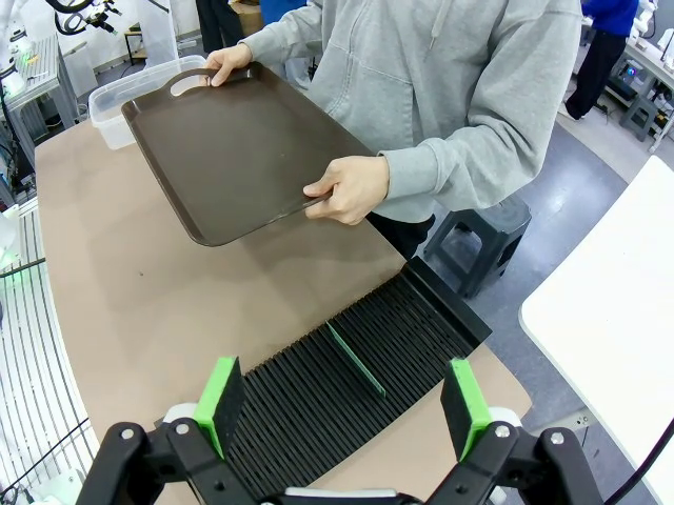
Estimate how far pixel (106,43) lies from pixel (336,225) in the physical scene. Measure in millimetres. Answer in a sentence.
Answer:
The distance of pixel (336,225) from pixel (106,43) is about 3070 mm.
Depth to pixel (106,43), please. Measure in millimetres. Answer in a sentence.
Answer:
From the look of it, pixel (106,43) is 2347 mm from the camera.
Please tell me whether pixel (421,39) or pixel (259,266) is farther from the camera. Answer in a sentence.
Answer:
Of pixel (421,39) and pixel (259,266), the one farther from the camera is pixel (259,266).
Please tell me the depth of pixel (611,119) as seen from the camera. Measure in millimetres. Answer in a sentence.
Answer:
From the viewpoint of this photo, pixel (611,119) is 2948 mm away.
